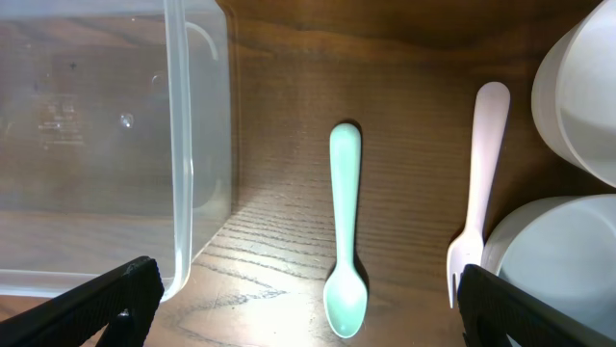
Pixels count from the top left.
Along the tool axis, the container at x=116, y=114 sits beyond the tool tip by 6.8 inches.
The left-right offset of the white bowl at x=551, y=246 with respect to the end effector is 6.9 inches right.
In the photo, the container at x=116, y=114 is found to the left of the gripper.
The white bowl at x=551, y=246 lies ahead of the gripper tips, along the gripper axis, by 4.3 inches.
In tool coordinates, the vertical delta from the gripper's pointing axis to the container at x=116, y=114 is 0.4 inches up.
